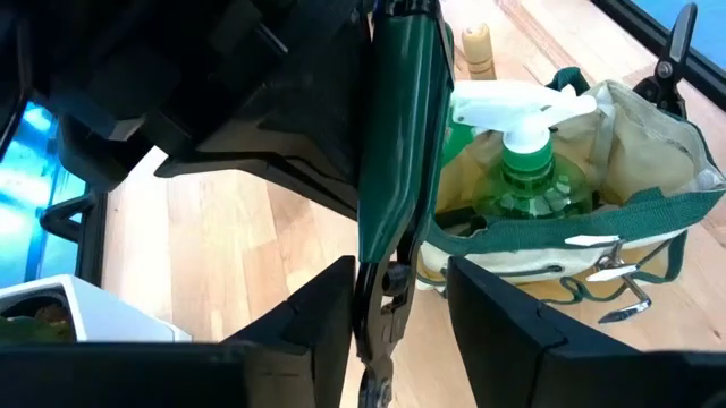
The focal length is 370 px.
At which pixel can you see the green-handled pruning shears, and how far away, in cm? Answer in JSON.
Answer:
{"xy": [396, 135], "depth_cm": 9.3}

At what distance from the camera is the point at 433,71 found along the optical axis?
94mm

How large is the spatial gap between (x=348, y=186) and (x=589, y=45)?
0.465 m

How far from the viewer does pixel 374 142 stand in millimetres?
97

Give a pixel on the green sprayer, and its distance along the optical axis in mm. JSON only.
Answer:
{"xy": [524, 159], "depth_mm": 235}

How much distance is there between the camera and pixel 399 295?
0.114m

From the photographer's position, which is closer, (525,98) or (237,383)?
(237,383)

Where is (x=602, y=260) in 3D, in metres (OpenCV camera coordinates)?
(0.143, 0.032, 0.221)

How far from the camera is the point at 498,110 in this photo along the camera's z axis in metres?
0.213

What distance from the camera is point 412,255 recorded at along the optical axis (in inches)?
4.48

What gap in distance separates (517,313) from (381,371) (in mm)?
56

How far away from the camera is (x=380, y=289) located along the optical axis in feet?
0.330

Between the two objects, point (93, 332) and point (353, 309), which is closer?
point (353, 309)

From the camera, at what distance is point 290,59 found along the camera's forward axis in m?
0.075

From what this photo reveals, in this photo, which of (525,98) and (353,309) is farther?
(525,98)

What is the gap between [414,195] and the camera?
0.097 meters

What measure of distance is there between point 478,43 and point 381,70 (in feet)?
0.555

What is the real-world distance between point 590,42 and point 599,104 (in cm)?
25.9

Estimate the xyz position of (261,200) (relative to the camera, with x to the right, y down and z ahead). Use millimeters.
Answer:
(-130, -9, 454)
